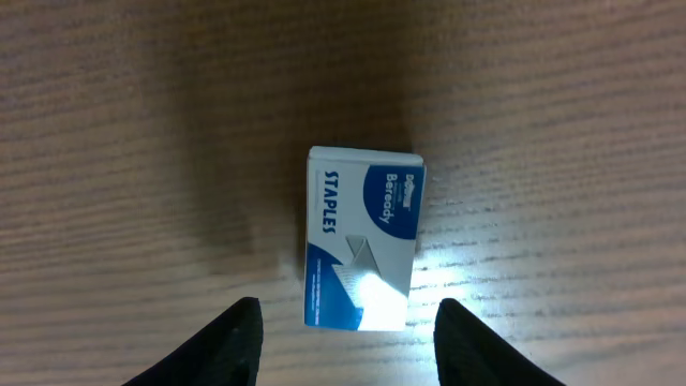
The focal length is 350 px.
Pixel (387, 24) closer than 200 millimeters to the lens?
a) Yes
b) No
a) Yes
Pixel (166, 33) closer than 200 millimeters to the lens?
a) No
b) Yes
b) Yes
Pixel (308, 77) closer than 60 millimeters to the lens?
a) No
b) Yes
a) No
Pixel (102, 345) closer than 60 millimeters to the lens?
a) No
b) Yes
a) No
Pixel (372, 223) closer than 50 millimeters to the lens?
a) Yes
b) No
b) No
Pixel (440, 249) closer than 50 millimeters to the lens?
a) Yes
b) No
b) No
